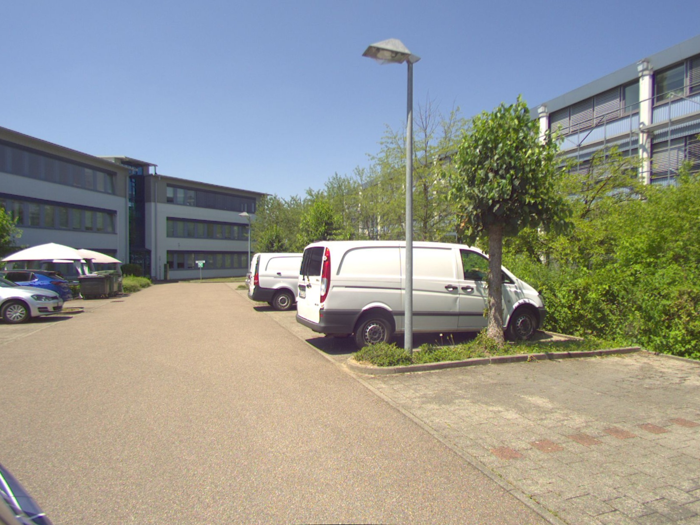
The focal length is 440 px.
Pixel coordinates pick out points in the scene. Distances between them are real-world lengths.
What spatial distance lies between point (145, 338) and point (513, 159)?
310 inches

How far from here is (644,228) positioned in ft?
31.9

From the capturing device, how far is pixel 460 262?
8.01 metres

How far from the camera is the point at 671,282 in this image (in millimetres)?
7574

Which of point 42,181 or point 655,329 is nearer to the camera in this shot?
point 655,329

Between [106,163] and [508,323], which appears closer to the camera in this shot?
[508,323]

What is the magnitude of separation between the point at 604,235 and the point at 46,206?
33579 millimetres

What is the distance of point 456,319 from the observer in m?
7.88

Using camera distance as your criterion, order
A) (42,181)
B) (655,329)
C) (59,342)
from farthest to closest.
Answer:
1. (42,181)
2. (59,342)
3. (655,329)

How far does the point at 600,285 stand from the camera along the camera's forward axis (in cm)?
854

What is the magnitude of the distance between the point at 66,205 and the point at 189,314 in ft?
79.9

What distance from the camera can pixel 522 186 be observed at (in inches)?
253

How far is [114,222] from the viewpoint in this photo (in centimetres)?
3713

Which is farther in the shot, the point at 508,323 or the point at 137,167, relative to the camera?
the point at 137,167

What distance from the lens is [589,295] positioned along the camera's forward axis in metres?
8.60

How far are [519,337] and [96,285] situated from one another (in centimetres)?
1949

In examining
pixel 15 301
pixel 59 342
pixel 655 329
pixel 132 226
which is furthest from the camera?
pixel 132 226

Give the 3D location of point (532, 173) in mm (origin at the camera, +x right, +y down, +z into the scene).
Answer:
(2668, -1262, 6412)

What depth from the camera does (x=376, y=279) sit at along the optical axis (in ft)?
24.0

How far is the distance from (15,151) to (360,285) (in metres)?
30.7

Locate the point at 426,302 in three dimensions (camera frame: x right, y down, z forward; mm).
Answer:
(1345, 680, 7653)

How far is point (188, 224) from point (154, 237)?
4.19 metres

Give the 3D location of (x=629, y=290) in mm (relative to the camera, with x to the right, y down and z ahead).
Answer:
(5269, 513, 8264)
